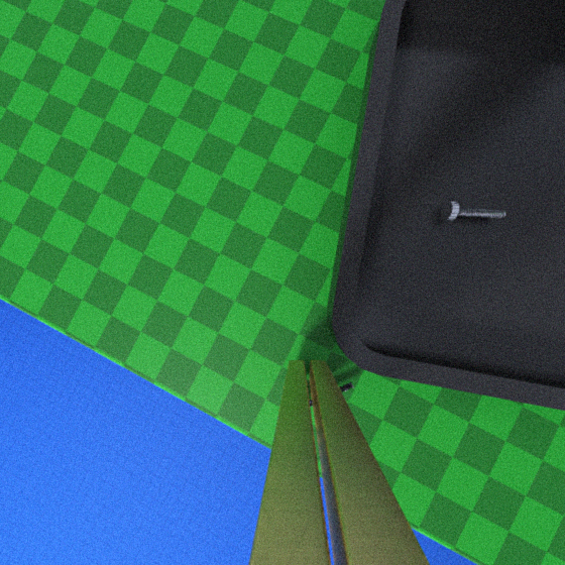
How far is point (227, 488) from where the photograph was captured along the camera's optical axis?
0.986 m

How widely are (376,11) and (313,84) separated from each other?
42 millimetres

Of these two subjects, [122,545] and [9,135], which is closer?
[9,135]

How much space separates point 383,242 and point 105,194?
0.400 feet

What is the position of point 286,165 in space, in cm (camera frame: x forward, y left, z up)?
(10.3, -0.2, 5.0)

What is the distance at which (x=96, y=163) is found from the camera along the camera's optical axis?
0.353ft

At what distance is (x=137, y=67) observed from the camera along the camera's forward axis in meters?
0.109

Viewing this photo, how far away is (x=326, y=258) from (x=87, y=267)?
104 millimetres

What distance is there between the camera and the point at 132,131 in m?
0.108

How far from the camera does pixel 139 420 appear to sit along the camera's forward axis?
1016mm

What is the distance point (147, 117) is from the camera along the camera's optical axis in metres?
0.108

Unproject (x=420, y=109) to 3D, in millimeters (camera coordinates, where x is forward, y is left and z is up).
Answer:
(99, -56, 71)

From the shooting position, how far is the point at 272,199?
103 mm

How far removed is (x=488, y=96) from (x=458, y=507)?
0.538ft

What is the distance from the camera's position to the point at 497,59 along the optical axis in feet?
0.322

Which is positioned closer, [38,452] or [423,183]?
[423,183]

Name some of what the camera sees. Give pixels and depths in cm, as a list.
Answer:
- tray (472, 153): 9.7 cm
- bolt (454, 211): 8.9 cm

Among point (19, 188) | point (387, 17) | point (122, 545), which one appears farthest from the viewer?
point (122, 545)
